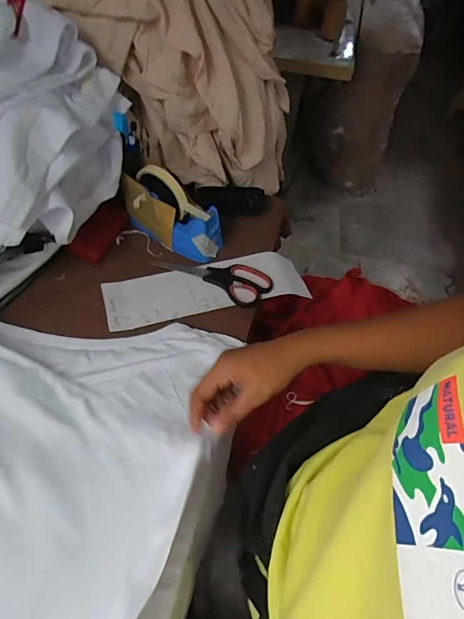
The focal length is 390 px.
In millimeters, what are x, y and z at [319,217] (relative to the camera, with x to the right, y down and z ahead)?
(385, -407, 1738)

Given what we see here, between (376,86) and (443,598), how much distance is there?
5.260 ft

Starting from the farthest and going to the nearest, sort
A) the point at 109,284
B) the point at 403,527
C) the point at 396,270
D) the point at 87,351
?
the point at 396,270 > the point at 109,284 > the point at 87,351 > the point at 403,527

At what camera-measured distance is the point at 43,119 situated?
0.427 metres

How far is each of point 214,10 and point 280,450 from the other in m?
0.554

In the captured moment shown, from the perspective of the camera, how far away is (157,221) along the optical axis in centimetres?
58.0

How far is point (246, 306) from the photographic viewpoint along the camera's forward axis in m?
0.554

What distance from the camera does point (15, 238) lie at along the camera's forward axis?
44.4 cm

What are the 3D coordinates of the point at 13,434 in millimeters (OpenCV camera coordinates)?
(-233, 133, 420)

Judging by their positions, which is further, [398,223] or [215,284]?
[398,223]

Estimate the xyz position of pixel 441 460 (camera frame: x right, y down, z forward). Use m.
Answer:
(0.099, 0.071, 0.186)

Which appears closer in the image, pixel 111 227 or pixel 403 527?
pixel 403 527

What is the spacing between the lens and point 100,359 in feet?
1.623

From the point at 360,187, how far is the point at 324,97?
53.0 centimetres

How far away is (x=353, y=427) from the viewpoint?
0.350 metres

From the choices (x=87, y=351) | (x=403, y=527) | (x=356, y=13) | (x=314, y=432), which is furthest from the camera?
(x=356, y=13)

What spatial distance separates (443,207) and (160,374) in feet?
5.679

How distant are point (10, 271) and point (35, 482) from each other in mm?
275

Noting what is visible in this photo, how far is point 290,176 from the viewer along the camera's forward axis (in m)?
1.736

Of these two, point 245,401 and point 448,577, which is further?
point 245,401

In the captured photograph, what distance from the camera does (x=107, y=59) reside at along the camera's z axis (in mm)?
515

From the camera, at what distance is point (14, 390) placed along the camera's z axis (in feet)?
1.442

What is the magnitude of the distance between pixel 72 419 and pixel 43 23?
445mm
